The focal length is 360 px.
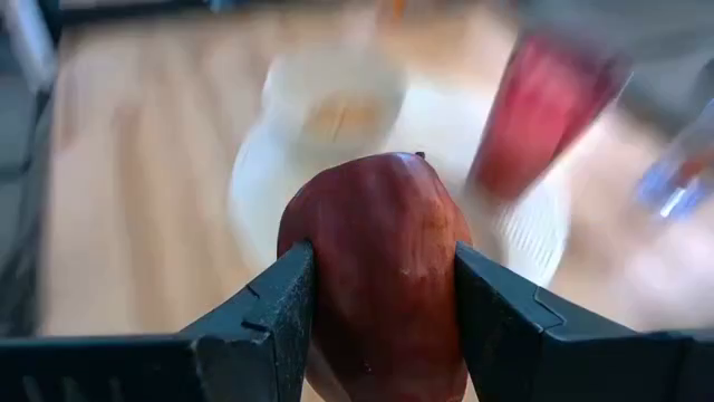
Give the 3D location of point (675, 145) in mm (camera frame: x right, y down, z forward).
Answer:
(403, -72, 454)

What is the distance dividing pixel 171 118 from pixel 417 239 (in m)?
0.451

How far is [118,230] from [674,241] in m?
0.572

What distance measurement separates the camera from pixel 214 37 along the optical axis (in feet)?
1.843

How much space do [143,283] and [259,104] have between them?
0.258 m

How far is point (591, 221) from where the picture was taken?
1.274 feet

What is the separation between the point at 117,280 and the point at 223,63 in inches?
13.34

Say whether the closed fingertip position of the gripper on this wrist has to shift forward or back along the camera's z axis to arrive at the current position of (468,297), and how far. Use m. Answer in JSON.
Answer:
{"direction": "back", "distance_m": 0.023}

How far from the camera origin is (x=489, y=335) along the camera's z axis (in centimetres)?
7.7

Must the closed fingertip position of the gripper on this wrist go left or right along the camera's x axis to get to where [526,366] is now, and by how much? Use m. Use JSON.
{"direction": "right", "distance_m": 0.019}

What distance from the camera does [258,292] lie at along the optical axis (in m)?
0.073

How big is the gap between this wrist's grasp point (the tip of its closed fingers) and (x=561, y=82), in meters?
0.271

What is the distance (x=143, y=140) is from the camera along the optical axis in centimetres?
42.8

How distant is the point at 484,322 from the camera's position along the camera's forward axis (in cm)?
7.9

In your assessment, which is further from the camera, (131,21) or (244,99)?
(131,21)

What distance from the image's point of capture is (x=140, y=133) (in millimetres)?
434

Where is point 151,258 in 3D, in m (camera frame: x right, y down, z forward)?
(-0.196, 0.053, 0.340)

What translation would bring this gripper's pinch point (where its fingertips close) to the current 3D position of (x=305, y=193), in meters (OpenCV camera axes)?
(-0.027, -0.021, 0.003)

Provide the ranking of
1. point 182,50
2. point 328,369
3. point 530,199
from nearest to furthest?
point 328,369 → point 530,199 → point 182,50

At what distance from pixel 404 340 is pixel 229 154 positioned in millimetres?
379

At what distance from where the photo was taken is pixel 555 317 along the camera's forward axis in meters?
0.062

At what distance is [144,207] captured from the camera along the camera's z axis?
0.372 meters

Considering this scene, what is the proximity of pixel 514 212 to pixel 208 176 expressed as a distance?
0.338 metres

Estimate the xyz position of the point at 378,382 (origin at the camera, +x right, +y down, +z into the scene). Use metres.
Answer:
(0.005, 0.045, 0.090)

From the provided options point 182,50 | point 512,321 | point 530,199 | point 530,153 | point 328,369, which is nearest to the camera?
point 512,321

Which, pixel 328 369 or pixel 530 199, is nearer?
pixel 328 369

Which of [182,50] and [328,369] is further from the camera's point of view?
[182,50]
